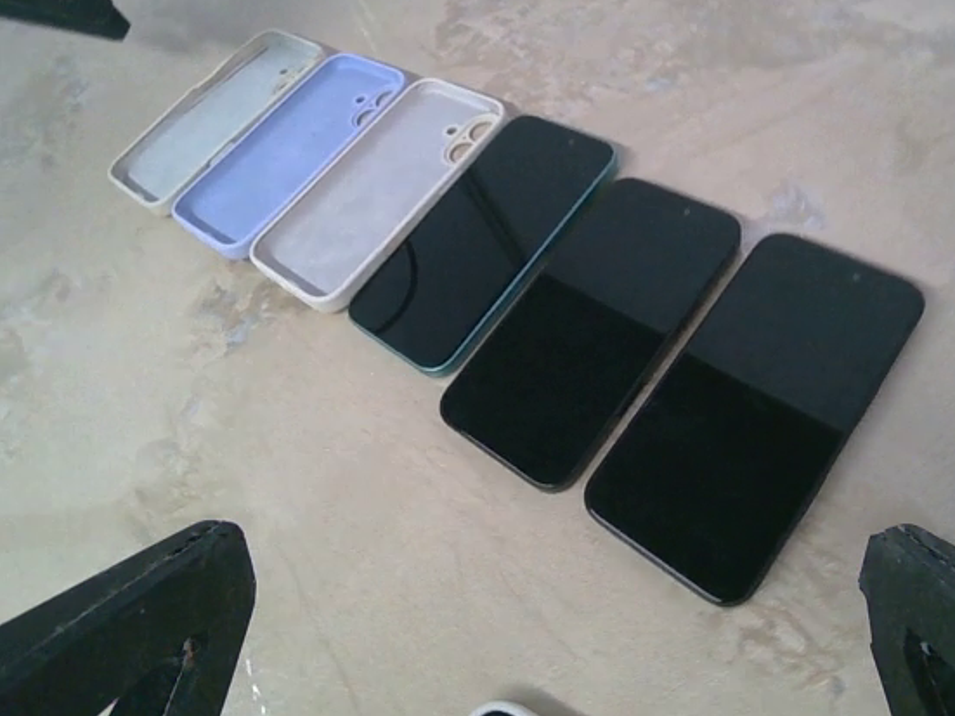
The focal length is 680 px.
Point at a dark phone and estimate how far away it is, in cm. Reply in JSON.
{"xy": [460, 266], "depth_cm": 32.7}
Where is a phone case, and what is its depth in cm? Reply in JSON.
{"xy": [326, 245], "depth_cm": 36.1}
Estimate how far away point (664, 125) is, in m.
0.352
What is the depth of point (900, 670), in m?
0.085
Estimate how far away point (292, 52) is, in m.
0.470
